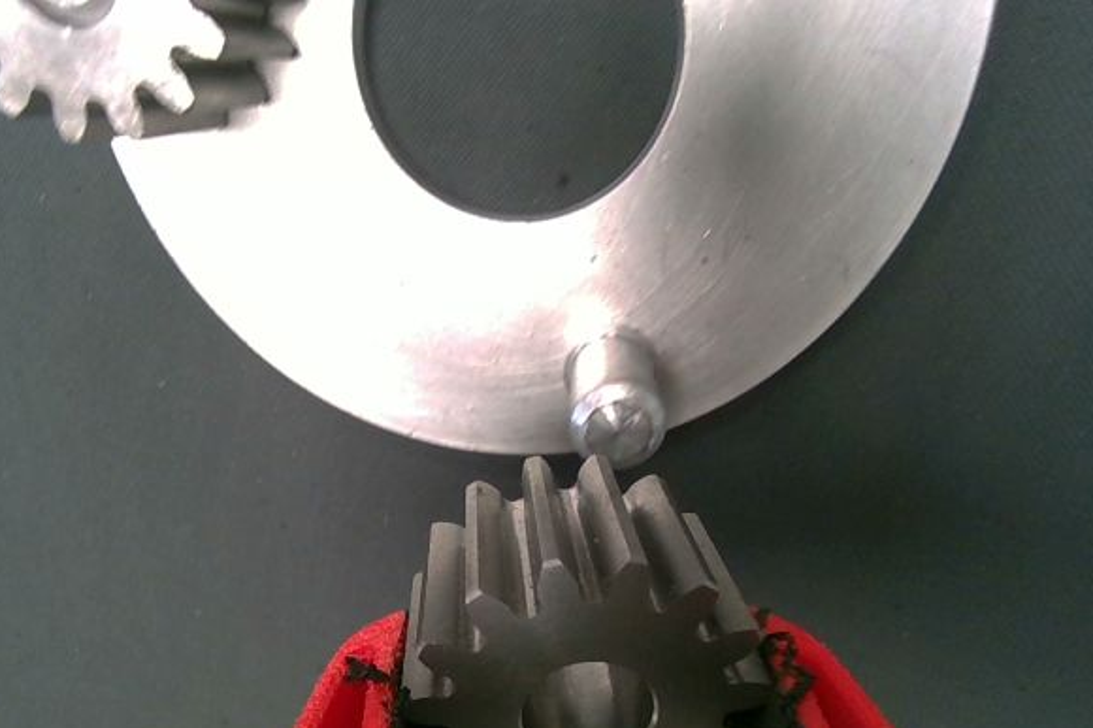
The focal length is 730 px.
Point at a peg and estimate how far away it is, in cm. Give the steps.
Pixel: (615, 400)
Edge pixels: (569, 404), (661, 396)
Size in the image = √((661 - 569)² + (404 - 396)²) = 92 px
Physical size ≈ 1.5 cm
Distance from the camera = focal length × physical size / size in the image = 730 × 1.5 / 92 = 11.9 cm
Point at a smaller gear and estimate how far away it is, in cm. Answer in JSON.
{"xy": [579, 689], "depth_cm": 9.1}
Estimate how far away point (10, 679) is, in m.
0.19
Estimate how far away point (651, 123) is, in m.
0.12
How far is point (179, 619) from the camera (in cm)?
17.3
